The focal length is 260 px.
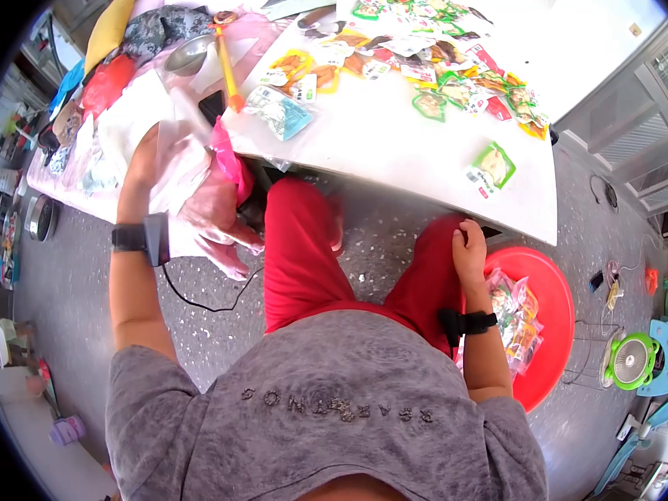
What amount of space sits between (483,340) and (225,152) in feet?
1.92

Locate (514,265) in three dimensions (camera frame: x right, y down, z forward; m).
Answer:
(0.736, 0.062, 0.854)

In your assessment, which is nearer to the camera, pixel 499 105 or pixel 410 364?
pixel 410 364

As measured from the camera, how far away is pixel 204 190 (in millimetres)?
500

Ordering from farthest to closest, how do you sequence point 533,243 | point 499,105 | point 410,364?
1. point 533,243
2. point 499,105
3. point 410,364

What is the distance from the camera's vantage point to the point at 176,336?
85.7 centimetres

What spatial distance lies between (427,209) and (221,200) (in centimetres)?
70.5

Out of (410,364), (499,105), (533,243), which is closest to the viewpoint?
(410,364)

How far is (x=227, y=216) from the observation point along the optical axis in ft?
1.84

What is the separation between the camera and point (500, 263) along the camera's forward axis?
32.61 inches

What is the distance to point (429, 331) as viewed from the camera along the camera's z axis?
1.413 ft

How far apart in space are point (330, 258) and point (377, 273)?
421 mm

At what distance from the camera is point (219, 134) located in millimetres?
461

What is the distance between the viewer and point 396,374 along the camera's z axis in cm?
22.0

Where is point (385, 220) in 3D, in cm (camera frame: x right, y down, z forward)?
(18.6, -11.0, 91.2)

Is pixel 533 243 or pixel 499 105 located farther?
pixel 533 243

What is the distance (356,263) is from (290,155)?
1.707 ft

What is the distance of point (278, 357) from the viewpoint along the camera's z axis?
23.5 centimetres

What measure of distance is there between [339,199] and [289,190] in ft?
1.39

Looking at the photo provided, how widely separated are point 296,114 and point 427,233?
14.17 inches

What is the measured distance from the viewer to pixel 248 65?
20.81 inches

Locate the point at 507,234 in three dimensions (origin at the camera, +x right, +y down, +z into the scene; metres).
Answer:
(0.440, -0.043, 0.542)

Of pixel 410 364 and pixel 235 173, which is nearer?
pixel 410 364
